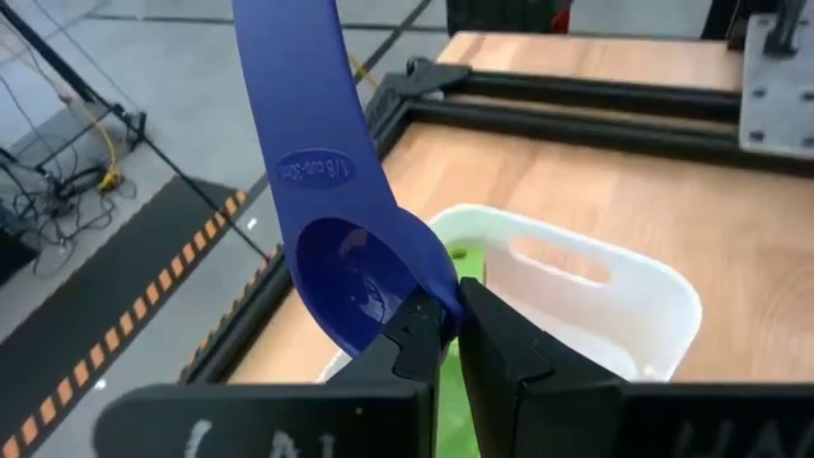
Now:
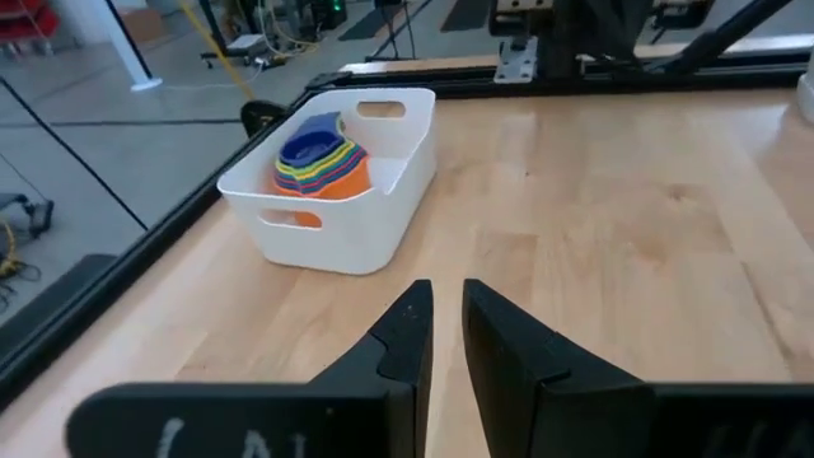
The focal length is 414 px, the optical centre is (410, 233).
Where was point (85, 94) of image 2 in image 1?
out of view
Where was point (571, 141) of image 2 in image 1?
out of view
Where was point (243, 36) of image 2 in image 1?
out of view
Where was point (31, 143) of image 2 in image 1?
[127, 41]
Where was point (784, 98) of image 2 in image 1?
out of view
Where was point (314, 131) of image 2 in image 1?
hidden
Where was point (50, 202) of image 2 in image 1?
[142, 114]
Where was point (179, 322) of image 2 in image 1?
out of view
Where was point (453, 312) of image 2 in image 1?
out of view
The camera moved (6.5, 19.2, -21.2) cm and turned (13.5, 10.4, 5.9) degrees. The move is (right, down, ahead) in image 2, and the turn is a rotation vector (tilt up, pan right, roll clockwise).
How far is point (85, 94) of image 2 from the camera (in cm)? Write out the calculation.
Same point in image 1: out of view, so can't triangulate
Depth by eye ≈ 406.2 cm
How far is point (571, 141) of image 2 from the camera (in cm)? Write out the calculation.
Same point in image 1: out of view, so can't triangulate
Depth by eye ≈ 44.6 cm
